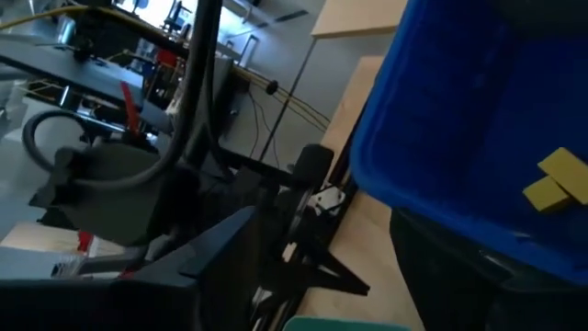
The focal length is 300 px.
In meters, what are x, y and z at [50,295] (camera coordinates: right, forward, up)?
(-0.029, 0.035, -0.015)

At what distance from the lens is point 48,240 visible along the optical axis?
3.889 m

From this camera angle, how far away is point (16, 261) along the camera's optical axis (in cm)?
361.0

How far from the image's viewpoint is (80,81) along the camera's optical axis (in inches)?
33.04

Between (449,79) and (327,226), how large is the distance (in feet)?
1.201

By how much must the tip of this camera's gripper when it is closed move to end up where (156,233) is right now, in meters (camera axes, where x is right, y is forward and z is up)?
(-0.108, 0.099, -0.028)

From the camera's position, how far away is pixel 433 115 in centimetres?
36.4

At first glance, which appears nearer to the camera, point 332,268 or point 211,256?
point 211,256

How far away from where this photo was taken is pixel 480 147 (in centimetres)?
42.2

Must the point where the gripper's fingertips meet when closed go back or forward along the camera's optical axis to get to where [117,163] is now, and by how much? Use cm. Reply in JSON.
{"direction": "forward", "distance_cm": 9.1}

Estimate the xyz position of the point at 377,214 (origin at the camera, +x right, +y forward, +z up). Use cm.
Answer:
(14.9, 54.7, -8.8)

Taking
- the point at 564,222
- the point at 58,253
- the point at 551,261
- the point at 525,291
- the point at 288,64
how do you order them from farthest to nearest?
1. the point at 58,253
2. the point at 288,64
3. the point at 564,222
4. the point at 551,261
5. the point at 525,291

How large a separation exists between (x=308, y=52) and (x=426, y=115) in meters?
2.626

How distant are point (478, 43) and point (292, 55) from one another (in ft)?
9.454

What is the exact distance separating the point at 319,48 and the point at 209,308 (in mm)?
2799

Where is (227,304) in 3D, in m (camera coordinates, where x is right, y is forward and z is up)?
(-0.018, 0.079, -0.037)

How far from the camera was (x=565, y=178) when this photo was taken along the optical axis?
1.038 ft

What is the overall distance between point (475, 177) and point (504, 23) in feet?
0.659

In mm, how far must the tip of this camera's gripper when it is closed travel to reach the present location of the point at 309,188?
168

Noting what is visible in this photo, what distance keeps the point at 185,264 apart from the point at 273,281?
7.55 inches

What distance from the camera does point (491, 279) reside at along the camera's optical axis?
59 millimetres

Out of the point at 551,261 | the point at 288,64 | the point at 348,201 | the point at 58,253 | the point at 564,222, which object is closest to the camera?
the point at 551,261

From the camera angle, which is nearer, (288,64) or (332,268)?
(332,268)

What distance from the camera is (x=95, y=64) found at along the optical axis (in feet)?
3.126

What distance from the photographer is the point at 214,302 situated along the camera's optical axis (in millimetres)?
69

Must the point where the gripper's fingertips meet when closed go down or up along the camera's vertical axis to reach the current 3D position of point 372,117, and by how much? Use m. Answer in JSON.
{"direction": "up", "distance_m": 0.073}

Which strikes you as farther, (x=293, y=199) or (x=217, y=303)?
(x=293, y=199)
